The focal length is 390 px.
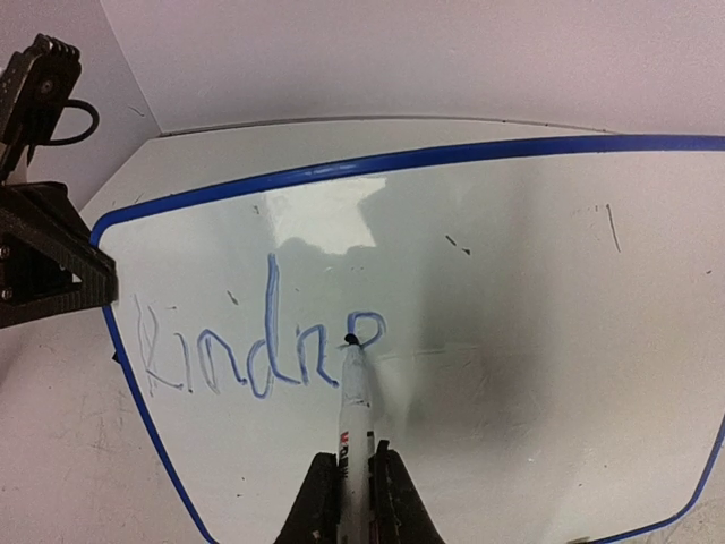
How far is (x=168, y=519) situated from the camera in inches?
9.18

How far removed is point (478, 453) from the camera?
0.496 feet

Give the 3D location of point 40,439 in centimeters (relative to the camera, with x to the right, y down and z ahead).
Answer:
(-33.0, 17.5, 29.3)

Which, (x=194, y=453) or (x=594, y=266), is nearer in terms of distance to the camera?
(x=594, y=266)

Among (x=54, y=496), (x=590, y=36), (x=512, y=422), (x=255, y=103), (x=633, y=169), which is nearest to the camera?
(x=633, y=169)

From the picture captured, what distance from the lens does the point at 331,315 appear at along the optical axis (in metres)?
0.140

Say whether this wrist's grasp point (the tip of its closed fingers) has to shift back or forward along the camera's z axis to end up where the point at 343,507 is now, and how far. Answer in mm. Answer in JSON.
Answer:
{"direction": "back", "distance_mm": 17}

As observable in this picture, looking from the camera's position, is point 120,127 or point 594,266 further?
point 120,127

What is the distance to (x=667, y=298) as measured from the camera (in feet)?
0.404

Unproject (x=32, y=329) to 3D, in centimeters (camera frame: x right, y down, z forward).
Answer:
(-44.1, 7.7, 40.6)

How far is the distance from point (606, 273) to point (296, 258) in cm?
11.4

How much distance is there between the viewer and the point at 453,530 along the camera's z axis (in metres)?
0.166

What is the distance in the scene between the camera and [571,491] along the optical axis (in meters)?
0.153

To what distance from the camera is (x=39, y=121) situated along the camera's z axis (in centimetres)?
14.0

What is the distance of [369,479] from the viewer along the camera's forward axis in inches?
3.29

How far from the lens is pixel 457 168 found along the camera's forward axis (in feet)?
0.396

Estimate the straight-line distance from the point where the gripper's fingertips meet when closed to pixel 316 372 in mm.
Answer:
58

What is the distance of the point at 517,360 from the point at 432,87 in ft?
1.625

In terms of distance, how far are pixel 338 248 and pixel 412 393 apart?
0.063 metres

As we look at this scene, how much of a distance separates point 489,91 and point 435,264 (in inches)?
18.79

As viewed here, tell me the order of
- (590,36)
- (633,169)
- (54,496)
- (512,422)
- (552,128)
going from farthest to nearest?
(552,128)
(590,36)
(54,496)
(512,422)
(633,169)

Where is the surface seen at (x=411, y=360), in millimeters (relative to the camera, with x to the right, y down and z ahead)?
(21, 33, 142)

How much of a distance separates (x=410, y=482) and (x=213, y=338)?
0.103 m

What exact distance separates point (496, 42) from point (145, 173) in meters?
0.597

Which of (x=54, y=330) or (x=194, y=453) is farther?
(x=54, y=330)

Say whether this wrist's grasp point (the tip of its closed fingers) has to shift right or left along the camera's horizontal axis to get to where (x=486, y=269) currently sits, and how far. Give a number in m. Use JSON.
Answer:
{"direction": "right", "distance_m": 0.043}

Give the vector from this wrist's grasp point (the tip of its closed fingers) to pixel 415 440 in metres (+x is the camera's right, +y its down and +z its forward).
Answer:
(0.023, 0.019, 0.058)
